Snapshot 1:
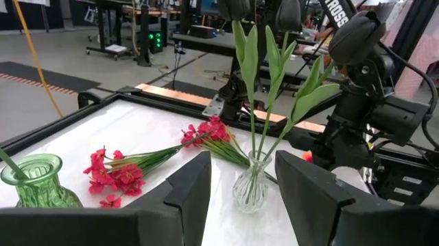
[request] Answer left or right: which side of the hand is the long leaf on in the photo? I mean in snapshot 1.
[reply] Right.
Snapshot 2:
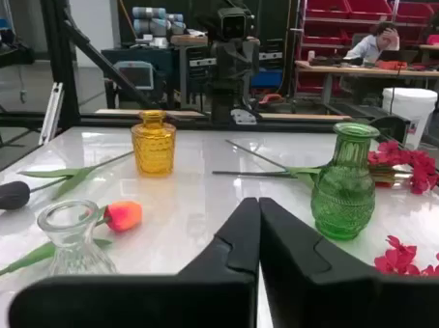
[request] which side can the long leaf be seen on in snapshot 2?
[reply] Left.
